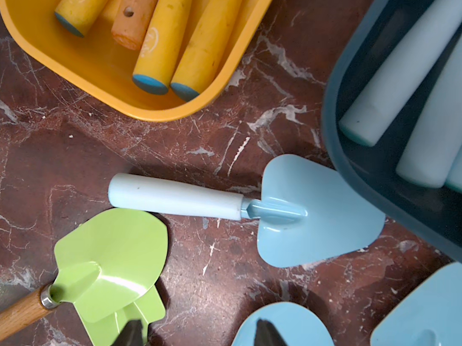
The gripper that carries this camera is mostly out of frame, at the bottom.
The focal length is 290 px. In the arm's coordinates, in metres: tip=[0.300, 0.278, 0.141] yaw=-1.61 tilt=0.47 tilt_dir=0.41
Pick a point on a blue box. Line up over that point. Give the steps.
Blue box: at (364, 159)
Spot straight below the gripper: (235, 229)
Error right in the image ≈ 0.089 m
Error up in the image ≈ 0.053 m
Image right, in the arm's axes = (cos(yaw), sin(yaw)) = (cos(-1.61), sin(-1.61)) = (-0.039, -0.999)
Image up, in the arm's axes = (-sin(yaw), cos(yaw)) = (0.999, -0.039)
Move = error right × image right + error up × image up = 0.089 × (-0.039, -0.999) + 0.053 × (0.999, -0.039) = (0.049, -0.091) m
Goal = tip + move = (0.300, 0.278) + (0.049, -0.091) = (0.349, 0.187) m
Distance to move = √(0.049² + (-0.091)²) = 0.103 m
Already lined up (within 0.02 m)? 0.103 ≥ 0.02, so no
